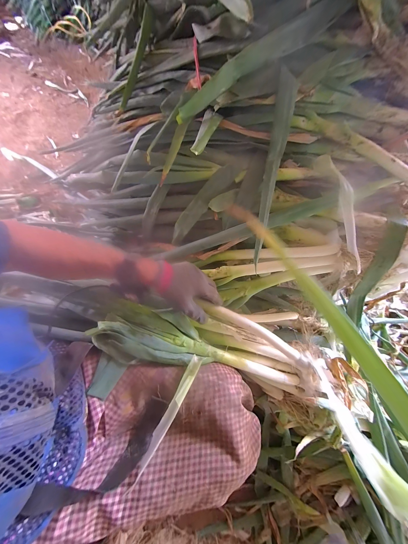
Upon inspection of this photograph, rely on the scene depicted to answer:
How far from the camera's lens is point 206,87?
32.0 cm

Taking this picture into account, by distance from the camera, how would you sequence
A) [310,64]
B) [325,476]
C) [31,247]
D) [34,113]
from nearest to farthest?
[31,247] → [310,64] → [325,476] → [34,113]

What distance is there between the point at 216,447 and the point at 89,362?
0.890ft

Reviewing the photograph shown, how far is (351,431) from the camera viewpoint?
0.306 meters

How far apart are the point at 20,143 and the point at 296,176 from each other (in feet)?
5.545

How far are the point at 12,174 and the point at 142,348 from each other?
1.435 m

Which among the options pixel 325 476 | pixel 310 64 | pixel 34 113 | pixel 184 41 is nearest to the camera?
pixel 310 64

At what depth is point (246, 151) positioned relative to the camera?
1.268 ft

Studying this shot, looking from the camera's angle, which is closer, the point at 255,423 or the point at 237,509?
the point at 255,423

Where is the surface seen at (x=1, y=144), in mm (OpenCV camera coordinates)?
(-1269, -799, 1186)

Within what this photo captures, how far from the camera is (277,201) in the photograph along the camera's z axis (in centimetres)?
37.7

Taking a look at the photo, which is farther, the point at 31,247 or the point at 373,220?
the point at 373,220

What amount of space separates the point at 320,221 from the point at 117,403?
0.513 metres

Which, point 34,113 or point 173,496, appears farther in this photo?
point 34,113

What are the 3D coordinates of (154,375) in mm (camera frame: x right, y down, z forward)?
(-90, 188, 344)

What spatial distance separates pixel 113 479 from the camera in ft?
0.989

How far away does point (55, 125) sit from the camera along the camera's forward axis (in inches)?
49.52

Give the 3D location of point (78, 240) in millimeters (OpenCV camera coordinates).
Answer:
(-205, -52, 308)

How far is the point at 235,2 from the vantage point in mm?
311

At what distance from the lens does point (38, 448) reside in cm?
18.5

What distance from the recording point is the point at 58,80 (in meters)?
1.508

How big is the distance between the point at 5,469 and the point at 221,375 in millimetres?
288

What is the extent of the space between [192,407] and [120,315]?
0.682 feet
